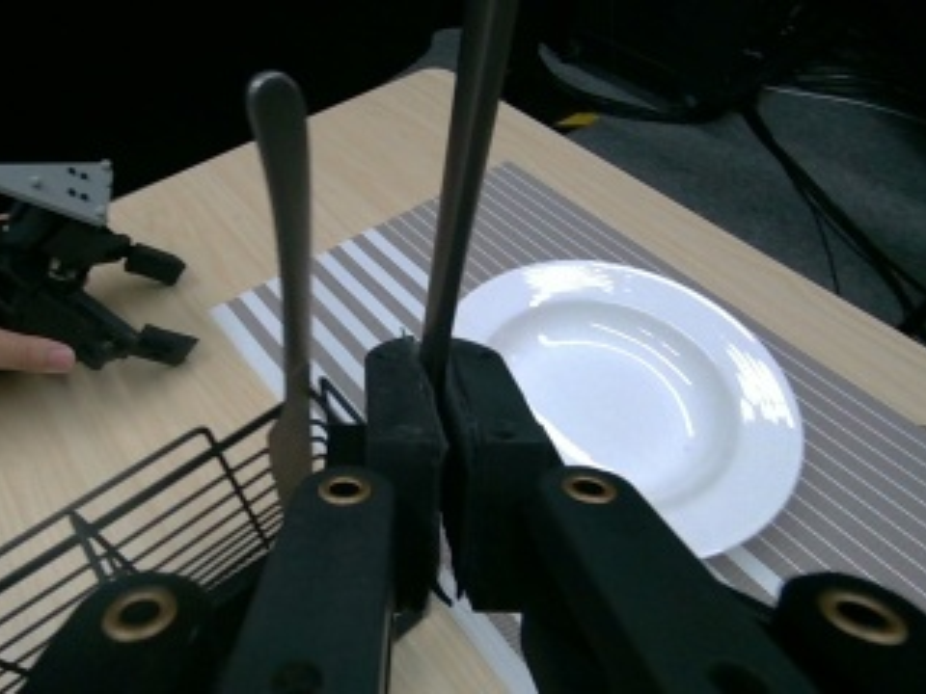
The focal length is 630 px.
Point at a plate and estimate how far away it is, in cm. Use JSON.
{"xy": [652, 383], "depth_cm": 40.1}
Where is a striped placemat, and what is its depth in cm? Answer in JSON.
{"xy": [881, 516], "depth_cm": 34.9}
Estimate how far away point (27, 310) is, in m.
0.37
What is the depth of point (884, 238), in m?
1.37
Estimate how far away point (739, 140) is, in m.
1.61
